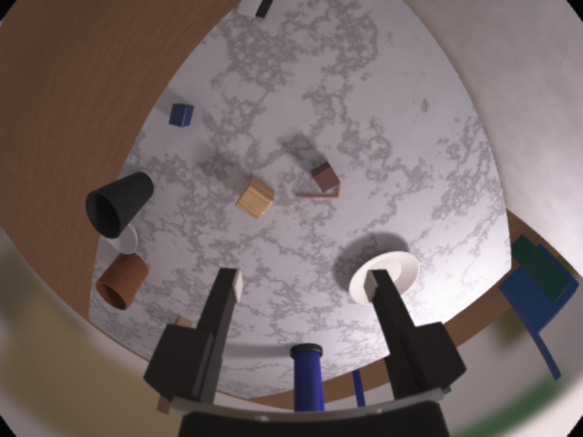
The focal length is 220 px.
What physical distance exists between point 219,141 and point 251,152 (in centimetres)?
4.7

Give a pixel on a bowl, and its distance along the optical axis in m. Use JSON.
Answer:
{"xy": [126, 240], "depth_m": 0.339}

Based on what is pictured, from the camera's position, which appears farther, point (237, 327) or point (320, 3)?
point (237, 327)

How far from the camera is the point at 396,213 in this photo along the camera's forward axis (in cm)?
31.9

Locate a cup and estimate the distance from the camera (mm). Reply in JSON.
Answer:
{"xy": [123, 200], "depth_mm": 216}

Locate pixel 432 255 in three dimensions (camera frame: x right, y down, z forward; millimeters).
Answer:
(277, 73, 364)

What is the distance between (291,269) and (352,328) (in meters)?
0.255

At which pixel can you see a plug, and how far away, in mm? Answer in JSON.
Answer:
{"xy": [254, 7], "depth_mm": 171}

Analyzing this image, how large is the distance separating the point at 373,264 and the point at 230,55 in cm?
39.1

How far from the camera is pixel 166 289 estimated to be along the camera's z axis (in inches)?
16.18

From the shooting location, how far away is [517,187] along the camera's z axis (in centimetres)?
39.4

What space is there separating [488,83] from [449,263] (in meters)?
0.418

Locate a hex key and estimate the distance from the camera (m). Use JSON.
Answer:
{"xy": [322, 196], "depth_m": 0.301}

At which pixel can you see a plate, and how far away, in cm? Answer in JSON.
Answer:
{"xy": [397, 268], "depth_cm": 37.1}

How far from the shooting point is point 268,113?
0.249m

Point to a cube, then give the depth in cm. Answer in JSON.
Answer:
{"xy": [325, 177], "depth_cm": 26.4}

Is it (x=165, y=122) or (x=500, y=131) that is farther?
(x=500, y=131)

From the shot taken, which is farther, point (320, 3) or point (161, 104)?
point (161, 104)

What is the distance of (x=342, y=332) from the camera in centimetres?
48.3

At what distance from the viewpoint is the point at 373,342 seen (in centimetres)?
52.2

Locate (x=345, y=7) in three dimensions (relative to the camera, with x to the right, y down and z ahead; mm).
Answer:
(67, -262, 175)

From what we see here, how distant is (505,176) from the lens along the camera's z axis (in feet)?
1.431

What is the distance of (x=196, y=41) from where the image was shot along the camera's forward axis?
2.693 feet
